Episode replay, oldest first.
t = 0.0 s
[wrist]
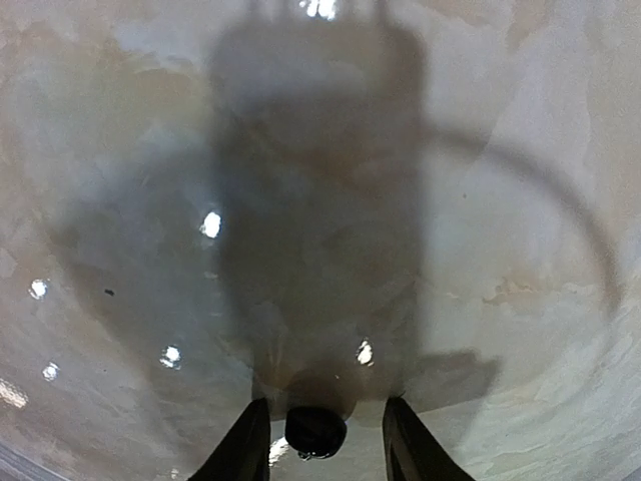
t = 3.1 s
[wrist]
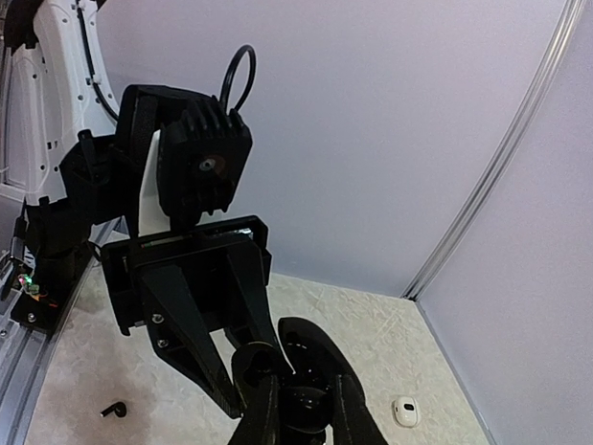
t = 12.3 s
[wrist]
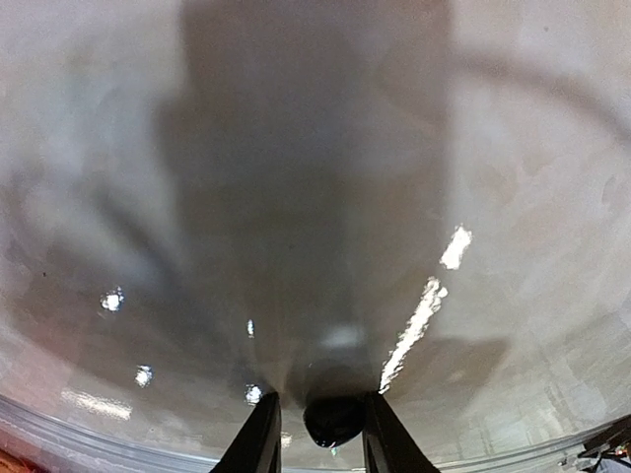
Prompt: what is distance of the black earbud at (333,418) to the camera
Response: ~8.8 centimetres

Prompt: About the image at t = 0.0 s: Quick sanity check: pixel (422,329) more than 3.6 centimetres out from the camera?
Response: yes

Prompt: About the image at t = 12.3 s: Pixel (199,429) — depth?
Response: ~11.2 centimetres

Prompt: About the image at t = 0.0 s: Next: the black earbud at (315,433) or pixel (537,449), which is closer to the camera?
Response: the black earbud at (315,433)

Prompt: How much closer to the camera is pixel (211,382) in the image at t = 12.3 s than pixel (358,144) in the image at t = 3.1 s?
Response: 50.5 centimetres

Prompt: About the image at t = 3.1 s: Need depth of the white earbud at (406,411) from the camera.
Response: ~43.0 centimetres

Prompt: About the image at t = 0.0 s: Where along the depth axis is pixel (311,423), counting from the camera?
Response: ~8.9 centimetres

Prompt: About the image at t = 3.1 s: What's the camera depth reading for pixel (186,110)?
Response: ~12.2 centimetres

